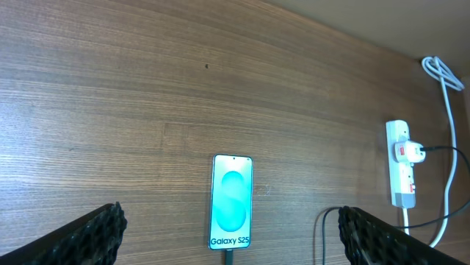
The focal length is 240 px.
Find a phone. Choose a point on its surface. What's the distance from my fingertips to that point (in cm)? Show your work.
Where the fingertips would meet: at (233, 217), depth ~ 9.5 cm
Phone: at (232, 168), depth ~ 38.9 cm
Forward = object depth - fingertip depth = 38.9 - 9.5 = 29.4 cm
Right of the fingertips ~ -0.4 cm
Down from the fingertips ~ 2.3 cm
Straight-line distance = sqrt(forward**2 + right**2 + down**2) = sqrt(29.4**2 + (-0.4)**2 + 2.3**2) = 29.5 cm
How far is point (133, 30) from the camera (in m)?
0.368
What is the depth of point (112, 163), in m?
0.325
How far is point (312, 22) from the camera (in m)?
0.538
